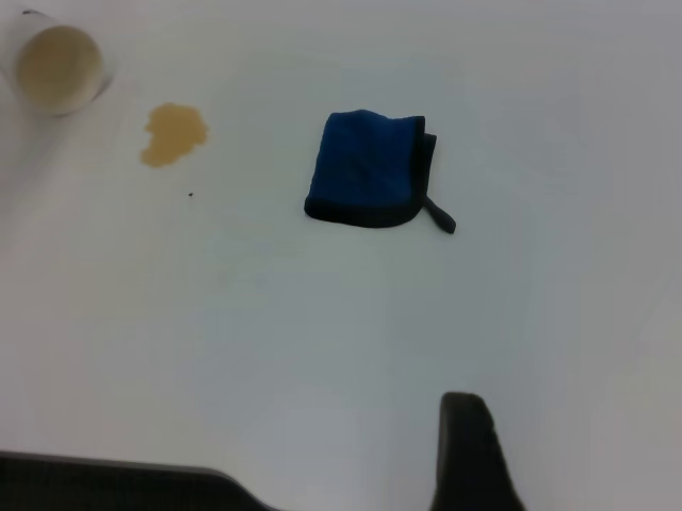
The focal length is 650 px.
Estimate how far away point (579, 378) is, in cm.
49.6
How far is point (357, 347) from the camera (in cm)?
51.2
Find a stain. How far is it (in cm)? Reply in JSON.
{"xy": [174, 134], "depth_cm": 63.6}
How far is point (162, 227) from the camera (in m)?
0.579
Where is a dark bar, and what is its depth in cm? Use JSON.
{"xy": [107, 484], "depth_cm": 46.2}
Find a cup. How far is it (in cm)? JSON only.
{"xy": [58, 65], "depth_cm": 63.6}
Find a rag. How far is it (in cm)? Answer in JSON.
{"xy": [367, 169], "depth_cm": 58.5}
